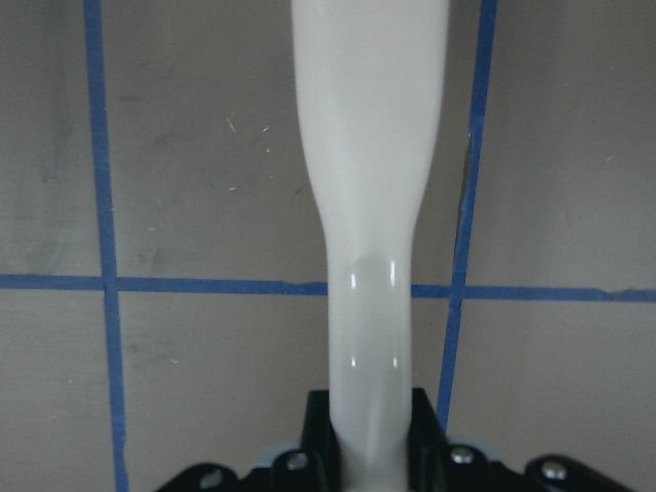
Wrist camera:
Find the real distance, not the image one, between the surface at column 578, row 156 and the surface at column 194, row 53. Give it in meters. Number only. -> 0.252
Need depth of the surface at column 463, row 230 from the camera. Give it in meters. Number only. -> 0.320
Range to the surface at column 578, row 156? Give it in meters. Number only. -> 0.311
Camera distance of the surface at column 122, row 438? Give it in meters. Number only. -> 0.348
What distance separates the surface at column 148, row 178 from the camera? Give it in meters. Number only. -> 0.302
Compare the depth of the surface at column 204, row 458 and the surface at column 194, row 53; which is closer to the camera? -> surface at column 194, row 53
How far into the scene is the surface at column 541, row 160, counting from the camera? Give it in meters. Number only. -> 0.311
